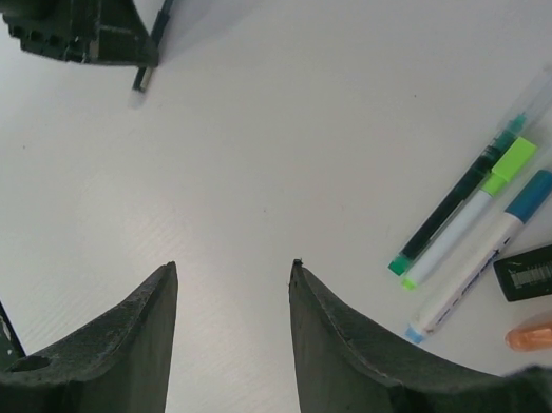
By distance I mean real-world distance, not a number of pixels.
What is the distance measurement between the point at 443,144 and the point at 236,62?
6.17 inches

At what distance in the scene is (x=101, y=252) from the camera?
359mm

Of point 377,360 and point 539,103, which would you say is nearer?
point 377,360

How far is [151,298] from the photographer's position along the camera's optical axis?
107 millimetres

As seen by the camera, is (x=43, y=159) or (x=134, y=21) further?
(x=43, y=159)

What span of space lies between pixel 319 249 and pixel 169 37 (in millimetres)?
206

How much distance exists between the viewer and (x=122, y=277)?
35.0cm

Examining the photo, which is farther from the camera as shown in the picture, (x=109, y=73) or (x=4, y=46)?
(x=4, y=46)

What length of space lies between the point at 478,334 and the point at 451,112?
0.442 feet

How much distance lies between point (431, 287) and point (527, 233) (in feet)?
0.200

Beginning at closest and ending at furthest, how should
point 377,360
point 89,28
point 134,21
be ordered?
point 377,360, point 89,28, point 134,21

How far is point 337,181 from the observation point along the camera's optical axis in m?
0.308

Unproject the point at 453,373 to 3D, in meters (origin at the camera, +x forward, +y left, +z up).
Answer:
(0.070, -0.027, -0.025)

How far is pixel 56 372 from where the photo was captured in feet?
0.211

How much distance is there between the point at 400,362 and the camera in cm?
7.6

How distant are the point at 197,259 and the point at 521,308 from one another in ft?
0.684

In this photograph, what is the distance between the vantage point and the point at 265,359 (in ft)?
1.013

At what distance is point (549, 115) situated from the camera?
0.901ft

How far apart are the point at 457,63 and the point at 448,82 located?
1.3 cm

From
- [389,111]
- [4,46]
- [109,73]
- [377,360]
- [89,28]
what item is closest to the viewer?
[377,360]

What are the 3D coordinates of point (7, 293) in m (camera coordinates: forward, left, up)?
(0.386, 0.241, -0.078)

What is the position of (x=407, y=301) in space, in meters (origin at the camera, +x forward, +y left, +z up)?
(0.286, -0.081, -0.059)

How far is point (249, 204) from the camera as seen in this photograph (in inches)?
12.78
